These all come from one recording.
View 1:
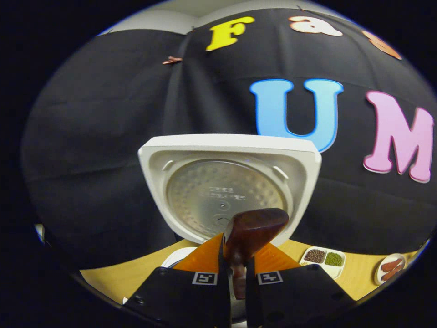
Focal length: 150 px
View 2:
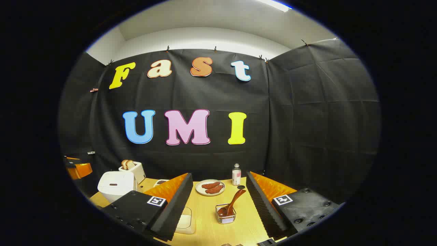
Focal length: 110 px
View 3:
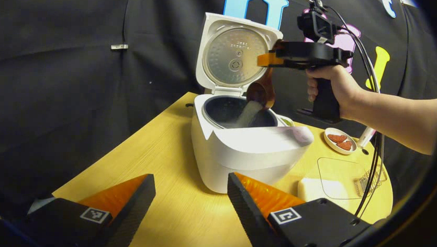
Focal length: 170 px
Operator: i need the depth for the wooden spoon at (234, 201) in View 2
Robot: The wooden spoon at (234, 201) in View 2 is at a depth of 14.3 inches.
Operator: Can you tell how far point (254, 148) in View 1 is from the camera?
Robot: Point (254, 148) in View 1 lies at roughly 5.8 inches from the camera.
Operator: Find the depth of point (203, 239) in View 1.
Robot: Point (203, 239) in View 1 lies at roughly 9.3 inches from the camera.
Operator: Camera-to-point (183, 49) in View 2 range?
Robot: The camera is separated from point (183, 49) in View 2 by 33.6 inches.
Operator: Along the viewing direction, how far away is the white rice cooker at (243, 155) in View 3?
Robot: The depth of the white rice cooker at (243, 155) in View 3 is 10.8 inches.
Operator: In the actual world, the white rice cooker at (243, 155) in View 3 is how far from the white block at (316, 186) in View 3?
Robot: The straight-line distance between the white rice cooker at (243, 155) in View 3 and the white block at (316, 186) in View 3 is 11.8 inches.
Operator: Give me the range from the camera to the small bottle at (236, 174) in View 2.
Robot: The small bottle at (236, 174) in View 2 appears at a camera distance of 26.0 inches.
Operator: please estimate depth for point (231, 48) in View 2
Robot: Point (231, 48) in View 2 appears at a camera distance of 44.5 inches.
